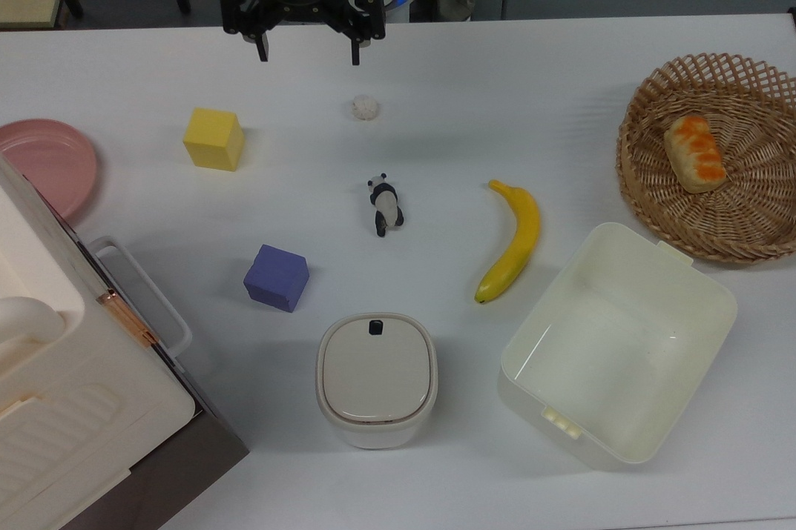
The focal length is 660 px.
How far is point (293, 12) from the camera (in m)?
0.604
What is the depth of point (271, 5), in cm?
59.6
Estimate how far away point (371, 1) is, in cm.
58.7
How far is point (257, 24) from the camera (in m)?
0.613
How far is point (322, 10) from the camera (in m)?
0.592
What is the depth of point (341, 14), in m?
0.621
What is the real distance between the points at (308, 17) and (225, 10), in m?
0.074
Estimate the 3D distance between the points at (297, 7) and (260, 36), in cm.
6.3
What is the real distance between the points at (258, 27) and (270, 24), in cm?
1.7
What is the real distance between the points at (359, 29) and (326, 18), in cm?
4.2
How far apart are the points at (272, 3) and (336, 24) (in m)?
0.059
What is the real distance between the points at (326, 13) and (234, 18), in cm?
8.8
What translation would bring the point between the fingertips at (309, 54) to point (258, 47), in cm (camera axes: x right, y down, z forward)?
-4.6, 0.2, -2.8
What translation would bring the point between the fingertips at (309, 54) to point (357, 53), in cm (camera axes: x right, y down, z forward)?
5.1, 0.5, -1.9
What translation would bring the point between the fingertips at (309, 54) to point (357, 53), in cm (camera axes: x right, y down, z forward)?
5.1, 0.5, -2.1
